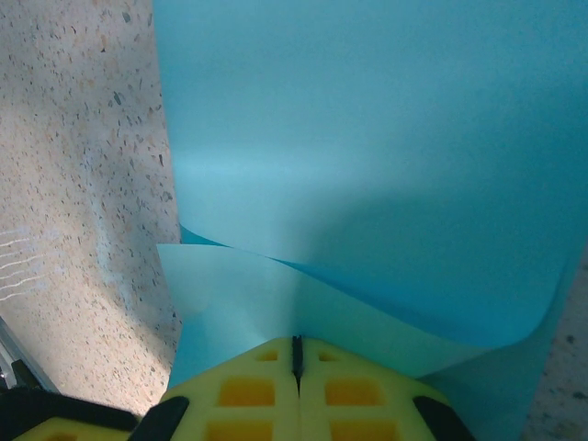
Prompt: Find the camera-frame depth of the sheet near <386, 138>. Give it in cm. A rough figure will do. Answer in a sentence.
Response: The distance from the camera to the sheet near <386, 138> is 6 centimetres.

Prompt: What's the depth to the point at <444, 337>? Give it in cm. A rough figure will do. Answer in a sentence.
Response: The camera sees the point at <444, 337> at a depth of 7 centimetres.

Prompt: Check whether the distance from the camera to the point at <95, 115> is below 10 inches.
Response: yes

